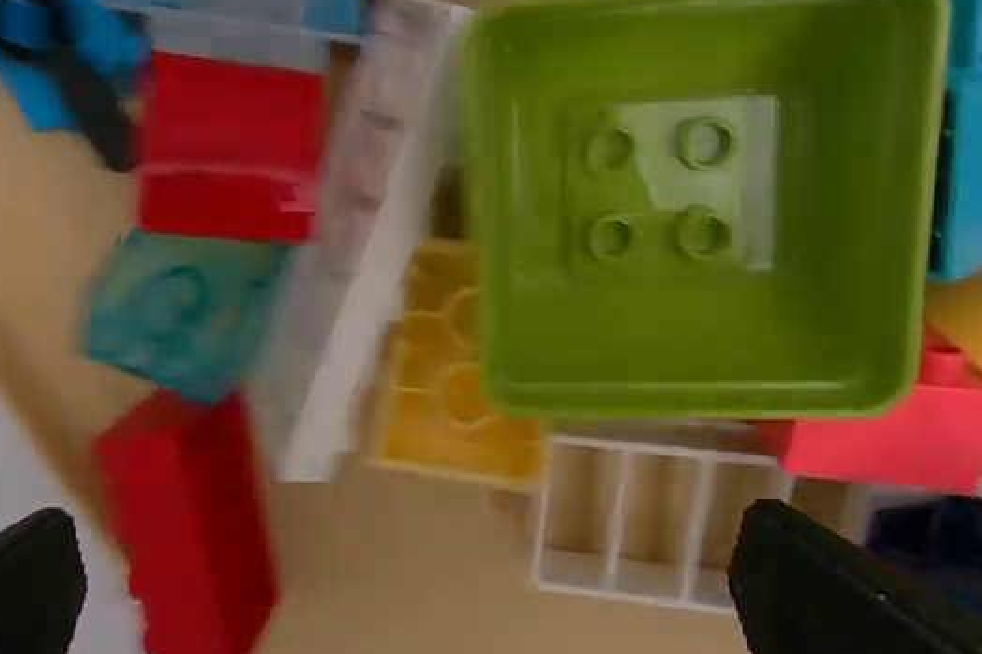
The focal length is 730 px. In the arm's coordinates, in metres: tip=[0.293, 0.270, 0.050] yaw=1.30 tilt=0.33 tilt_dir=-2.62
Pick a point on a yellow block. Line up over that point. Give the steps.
Yellow block: at (446, 407)
Where the gripper would land: (465, 409)
Offset right in the picture ≈ -0.004 m
Offset up in the picture ≈ 0.000 m
Picture right, in the arm's axes = (cos(yaw), sin(yaw)) = (cos(1.30), sin(1.30)) = (0.267, 0.964)
Picture up, in the arm's axes = (-sin(yaw), cos(yaw)) = (-0.964, 0.267)
Move = offset right * picture right + offset up * picture up = -0.004 * (0.267, 0.964) + 0.000 * (-0.964, 0.267) = (-0.001, -0.004) m
New position = tip + move = (0.293, 0.270) + (-0.001, -0.004) = (0.292, 0.266) m
Distance to move = sqrt((-0.001)^2 + (-0.004)^2) = 0.004 m
Lined up to begin with (within 0.02 m)? 0.004 < 0.02, so yes
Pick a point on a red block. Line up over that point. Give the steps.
Red block: at (194, 546)
Where the gripper would land: (465, 409)
Offset right in the picture ≈ -0.058 m
Offset up in the picture ≈ -0.037 m
Picture right, in the arm's axes = (cos(yaw), sin(yaw)) = (cos(1.30), sin(1.30)) = (0.267, 0.964)
Picture up, in the arm's axes = (-sin(yaw), cos(yaw)) = (-0.964, 0.267)
Move = offset right * picture right + offset up * picture up = -0.058 * (0.267, 0.964) + (-0.037) * (-0.964, 0.267) = (0.020, -0.066) m
New position = tip + move = (0.293, 0.270) + (0.020, -0.066) = (0.313, 0.204) m
Distance to move = sqrt(0.020^2 + (-0.066)^2) = 0.069 m
Lined up to begin with (within 0.02 m)? 0.069 >= 0.02, so no
